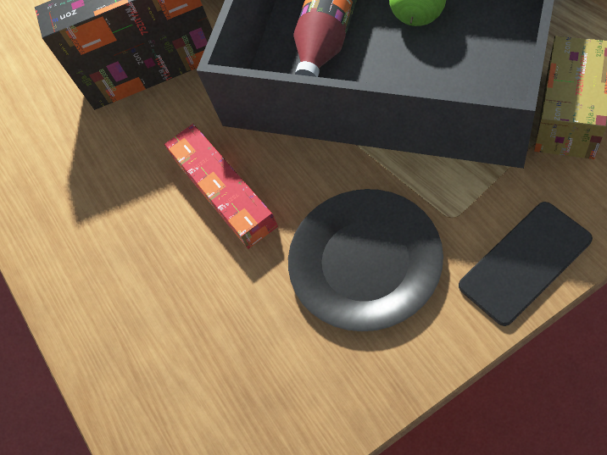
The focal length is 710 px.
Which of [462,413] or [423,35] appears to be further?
[462,413]

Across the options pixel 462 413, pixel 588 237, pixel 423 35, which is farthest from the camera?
pixel 462 413

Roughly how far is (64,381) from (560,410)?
1100mm

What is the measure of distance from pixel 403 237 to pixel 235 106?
277mm

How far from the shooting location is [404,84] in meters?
0.954

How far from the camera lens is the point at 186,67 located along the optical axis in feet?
3.365

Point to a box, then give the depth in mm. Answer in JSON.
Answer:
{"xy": [221, 185], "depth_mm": 894}

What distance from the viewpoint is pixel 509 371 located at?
1.587m

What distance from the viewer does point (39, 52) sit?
3.620ft

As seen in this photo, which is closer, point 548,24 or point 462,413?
point 548,24

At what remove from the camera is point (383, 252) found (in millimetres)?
852

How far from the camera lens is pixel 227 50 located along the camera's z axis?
924mm

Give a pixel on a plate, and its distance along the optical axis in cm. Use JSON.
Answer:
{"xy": [365, 260], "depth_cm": 85.1}

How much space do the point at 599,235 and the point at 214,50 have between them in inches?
20.10

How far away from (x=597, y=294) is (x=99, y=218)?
1175 millimetres

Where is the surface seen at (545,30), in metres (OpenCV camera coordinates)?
(0.275, -0.224, 0.811)

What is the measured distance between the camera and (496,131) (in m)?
0.819

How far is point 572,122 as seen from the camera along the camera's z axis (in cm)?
80.9

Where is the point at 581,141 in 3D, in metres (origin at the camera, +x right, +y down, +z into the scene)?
(0.325, -0.100, 0.837)
